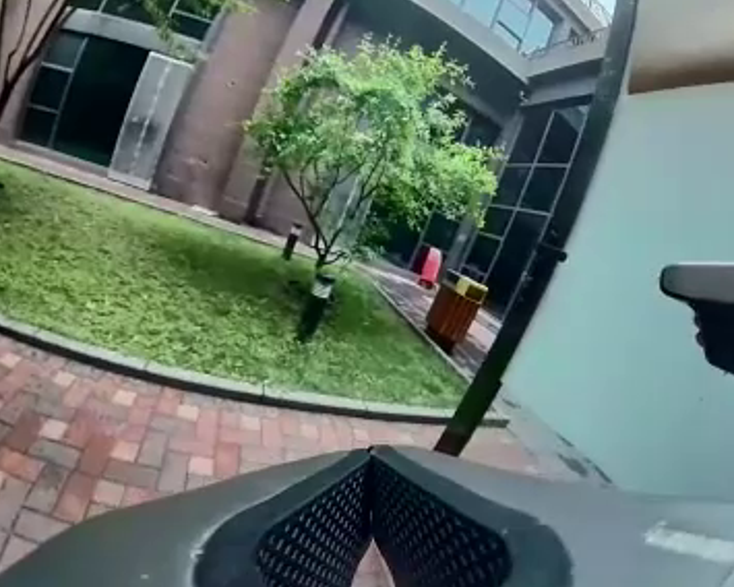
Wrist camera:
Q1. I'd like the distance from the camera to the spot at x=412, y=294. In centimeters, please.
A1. Estimated at 544.9cm.

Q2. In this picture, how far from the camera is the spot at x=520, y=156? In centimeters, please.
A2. 616.5cm, roughly.

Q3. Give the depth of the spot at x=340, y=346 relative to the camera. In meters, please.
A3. Its depth is about 2.435m.

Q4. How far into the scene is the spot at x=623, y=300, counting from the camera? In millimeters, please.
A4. Its depth is about 502mm.

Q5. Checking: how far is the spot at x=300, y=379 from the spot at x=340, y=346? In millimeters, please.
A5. Around 677mm, point to point.

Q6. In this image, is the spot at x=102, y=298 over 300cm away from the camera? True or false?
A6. False

